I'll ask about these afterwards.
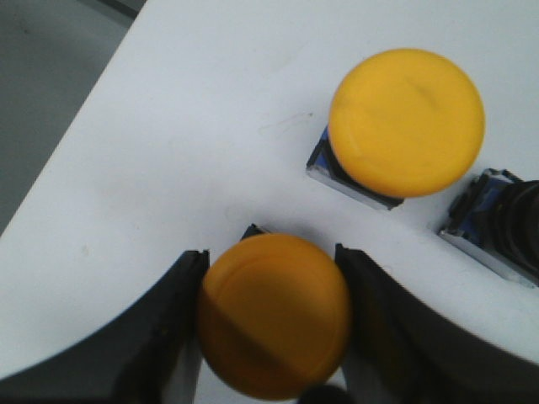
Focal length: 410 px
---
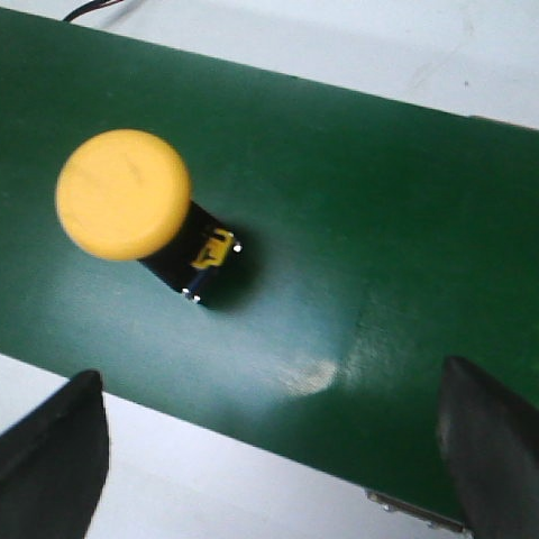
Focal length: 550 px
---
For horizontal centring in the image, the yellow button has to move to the right.
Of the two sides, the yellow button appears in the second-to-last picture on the right.
